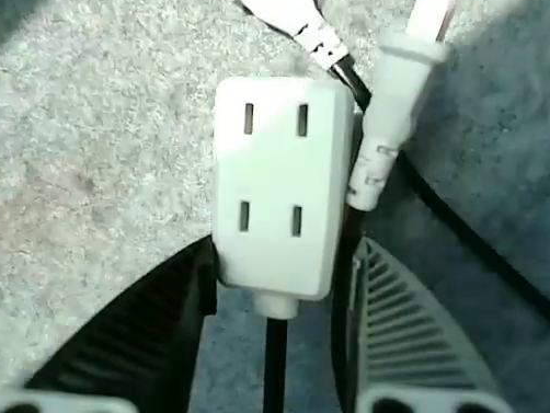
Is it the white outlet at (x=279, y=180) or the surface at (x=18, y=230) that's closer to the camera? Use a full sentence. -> Of the white outlet at (x=279, y=180) and the surface at (x=18, y=230), the camera is closer to the white outlet at (x=279, y=180).
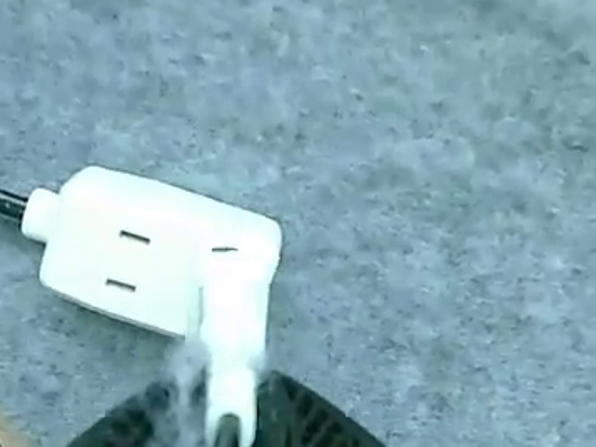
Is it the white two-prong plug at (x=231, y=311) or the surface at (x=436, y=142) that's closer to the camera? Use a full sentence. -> Of the white two-prong plug at (x=231, y=311) and the surface at (x=436, y=142), the camera is closer to the white two-prong plug at (x=231, y=311).
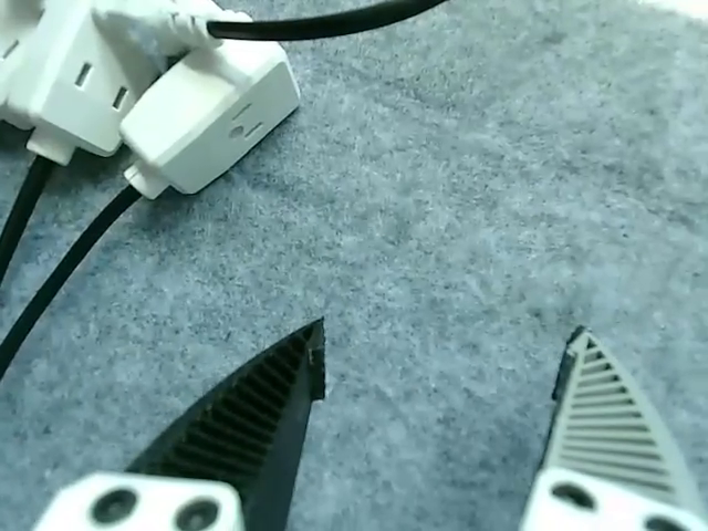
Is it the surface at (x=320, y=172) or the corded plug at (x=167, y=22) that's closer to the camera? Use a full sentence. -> Of the surface at (x=320, y=172) and the corded plug at (x=167, y=22), the camera is closer to the corded plug at (x=167, y=22).
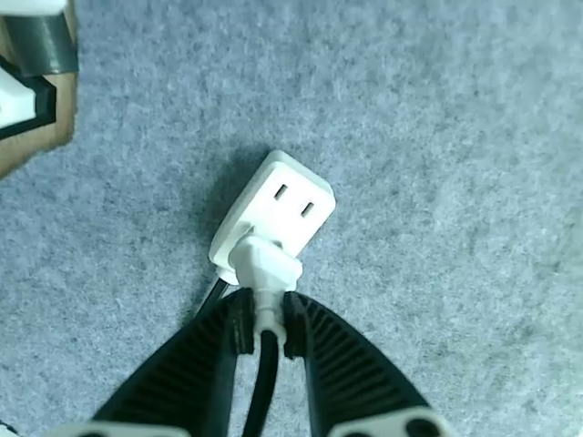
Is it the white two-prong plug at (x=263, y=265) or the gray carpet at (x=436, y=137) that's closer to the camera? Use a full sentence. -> Of the white two-prong plug at (x=263, y=265) and the gray carpet at (x=436, y=137), the camera is closer to the white two-prong plug.
